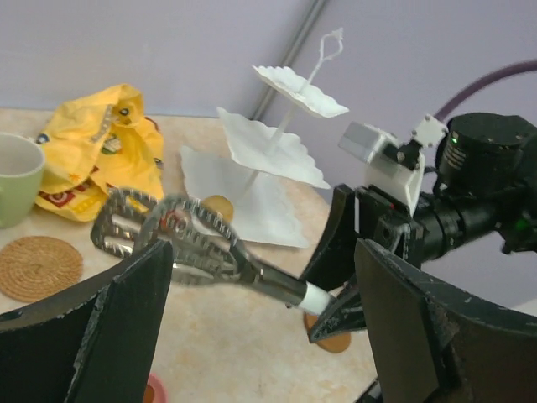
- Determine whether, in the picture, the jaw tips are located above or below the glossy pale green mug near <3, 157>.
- The jaw tips appear below the glossy pale green mug near <3, 157> in the picture.
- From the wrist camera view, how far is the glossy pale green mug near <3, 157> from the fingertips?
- The fingertips are 450 millimetres from the glossy pale green mug near <3, 157>.
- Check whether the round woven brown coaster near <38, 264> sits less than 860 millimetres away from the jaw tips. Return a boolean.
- True
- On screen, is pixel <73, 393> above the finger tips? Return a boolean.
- False.
